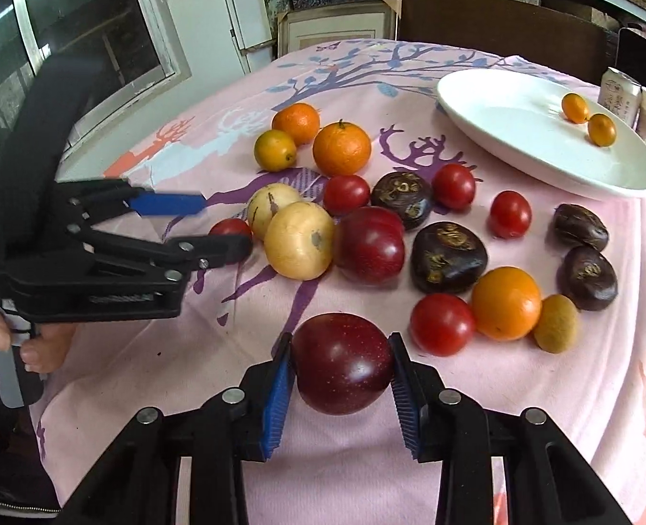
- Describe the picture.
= A gripper is around a dark red round fruit on a pink patterned tablecloth, with other assorted fruits, a white dish and a second black gripper nearby.
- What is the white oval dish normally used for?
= It is used for holding or serving food.
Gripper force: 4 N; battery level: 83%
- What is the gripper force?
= 4 N
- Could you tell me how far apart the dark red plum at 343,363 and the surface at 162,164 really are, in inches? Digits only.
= 13.2
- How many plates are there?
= Just one.
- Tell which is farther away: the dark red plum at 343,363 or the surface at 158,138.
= surface at 158,138
